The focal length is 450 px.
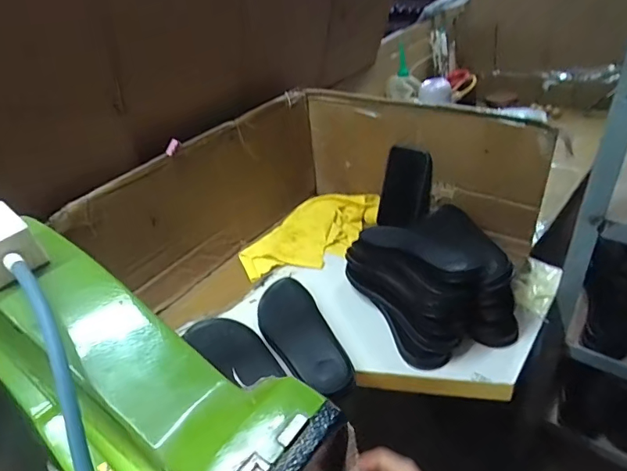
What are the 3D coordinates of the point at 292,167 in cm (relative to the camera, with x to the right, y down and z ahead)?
(-4.7, -15.3, 101.7)

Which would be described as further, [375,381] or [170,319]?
[170,319]

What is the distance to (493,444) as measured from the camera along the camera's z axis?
111.8 cm

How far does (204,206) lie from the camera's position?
2.744 feet

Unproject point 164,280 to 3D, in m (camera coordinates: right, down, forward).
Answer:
(-0.255, 0.077, 0.769)

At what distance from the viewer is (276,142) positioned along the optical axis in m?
0.95

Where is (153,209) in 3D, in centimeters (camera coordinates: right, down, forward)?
(-26.7, -4.4, 75.1)

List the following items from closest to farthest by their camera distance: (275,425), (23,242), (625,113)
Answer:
(275,425)
(23,242)
(625,113)

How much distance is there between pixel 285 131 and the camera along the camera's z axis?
37.66 inches

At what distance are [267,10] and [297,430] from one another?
1.01 m

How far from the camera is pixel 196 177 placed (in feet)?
2.65

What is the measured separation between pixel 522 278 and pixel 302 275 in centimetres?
38.1

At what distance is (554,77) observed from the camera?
173.5 centimetres

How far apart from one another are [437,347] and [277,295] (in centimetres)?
26.5

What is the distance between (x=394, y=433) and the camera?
1.32m

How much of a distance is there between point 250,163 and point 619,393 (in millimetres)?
763

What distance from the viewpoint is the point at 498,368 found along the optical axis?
0.61m

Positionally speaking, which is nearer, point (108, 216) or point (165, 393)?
point (165, 393)

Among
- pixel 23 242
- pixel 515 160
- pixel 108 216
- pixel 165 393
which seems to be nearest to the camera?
pixel 165 393

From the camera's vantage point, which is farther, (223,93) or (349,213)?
(349,213)

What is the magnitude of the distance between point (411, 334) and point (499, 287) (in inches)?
5.41

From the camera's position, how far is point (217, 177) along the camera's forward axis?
847 millimetres

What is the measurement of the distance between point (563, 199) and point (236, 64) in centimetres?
77.2
